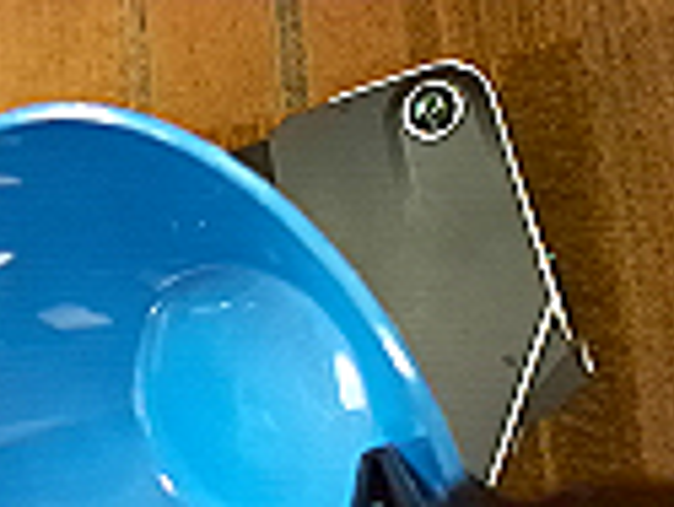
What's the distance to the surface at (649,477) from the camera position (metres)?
Close to 0.62 m.
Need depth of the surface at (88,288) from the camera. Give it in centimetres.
It's 17 cm away.
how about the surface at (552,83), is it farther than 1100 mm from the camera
no
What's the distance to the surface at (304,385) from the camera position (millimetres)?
Approximately 161 mm.
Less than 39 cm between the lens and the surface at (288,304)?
yes
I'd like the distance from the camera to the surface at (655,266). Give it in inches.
About 24 in.
